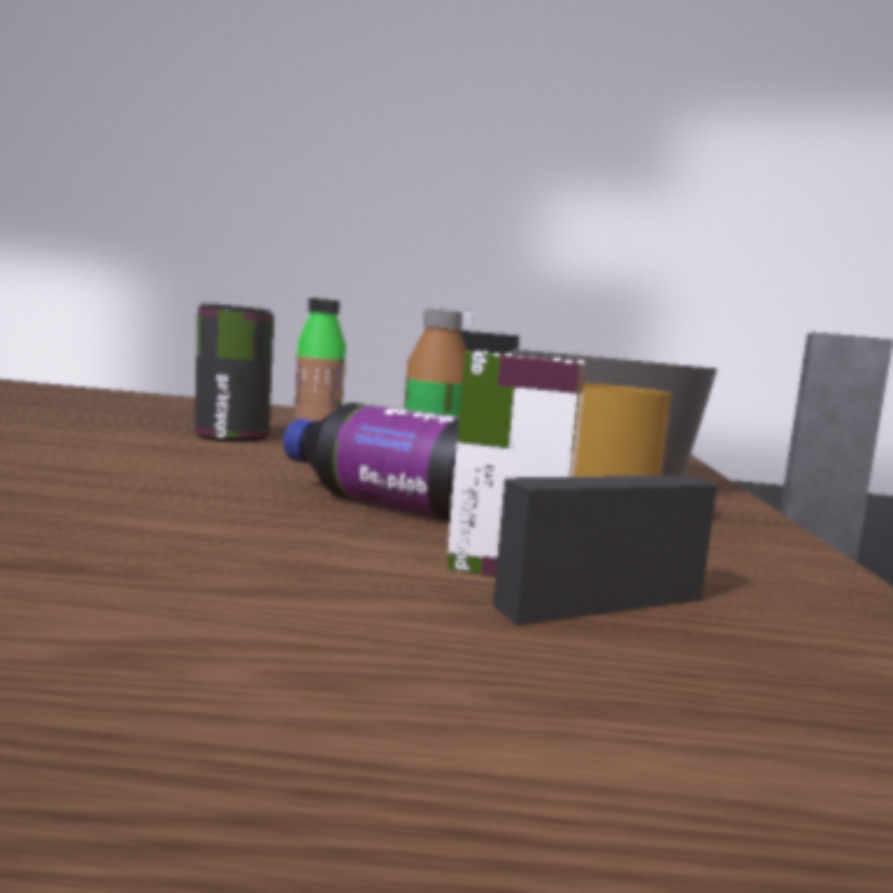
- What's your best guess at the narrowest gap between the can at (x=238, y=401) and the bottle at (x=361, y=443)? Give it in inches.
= 6.7
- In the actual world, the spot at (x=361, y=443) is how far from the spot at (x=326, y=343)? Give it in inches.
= 10.4
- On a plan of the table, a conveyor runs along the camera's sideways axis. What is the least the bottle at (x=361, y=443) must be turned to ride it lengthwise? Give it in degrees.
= 31
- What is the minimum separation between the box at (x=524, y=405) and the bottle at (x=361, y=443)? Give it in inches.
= 1.5
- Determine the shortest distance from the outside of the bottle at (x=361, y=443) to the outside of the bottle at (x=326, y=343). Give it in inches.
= 6.9
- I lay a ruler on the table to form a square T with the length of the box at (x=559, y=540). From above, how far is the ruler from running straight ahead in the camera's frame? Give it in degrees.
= 24
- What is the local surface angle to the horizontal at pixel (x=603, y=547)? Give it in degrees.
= 90
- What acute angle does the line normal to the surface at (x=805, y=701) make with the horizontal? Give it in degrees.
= 90
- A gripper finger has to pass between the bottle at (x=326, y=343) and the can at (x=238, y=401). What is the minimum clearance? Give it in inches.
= 0.9
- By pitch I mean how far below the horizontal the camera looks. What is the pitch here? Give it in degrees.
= 9
